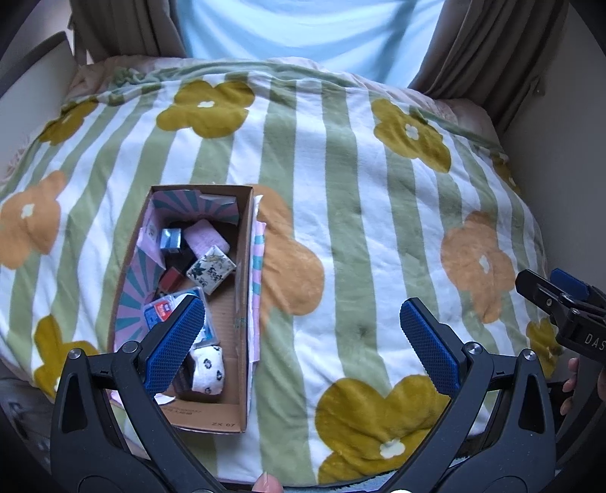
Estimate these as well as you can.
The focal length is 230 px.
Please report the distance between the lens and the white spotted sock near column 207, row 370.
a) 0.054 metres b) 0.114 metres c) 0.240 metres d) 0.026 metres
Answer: c)
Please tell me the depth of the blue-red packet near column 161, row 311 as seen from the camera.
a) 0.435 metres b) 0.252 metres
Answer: b)
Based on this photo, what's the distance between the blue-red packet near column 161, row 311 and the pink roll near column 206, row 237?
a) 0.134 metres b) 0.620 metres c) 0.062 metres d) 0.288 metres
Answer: a)
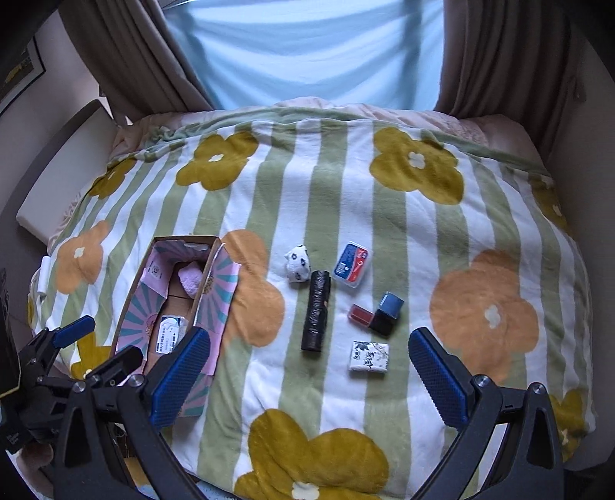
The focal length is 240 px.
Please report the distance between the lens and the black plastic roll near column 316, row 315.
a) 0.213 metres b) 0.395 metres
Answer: b)
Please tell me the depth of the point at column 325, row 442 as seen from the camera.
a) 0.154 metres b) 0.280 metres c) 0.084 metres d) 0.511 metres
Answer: b)
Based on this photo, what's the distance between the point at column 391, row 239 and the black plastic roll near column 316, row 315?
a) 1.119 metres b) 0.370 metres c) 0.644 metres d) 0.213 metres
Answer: d)
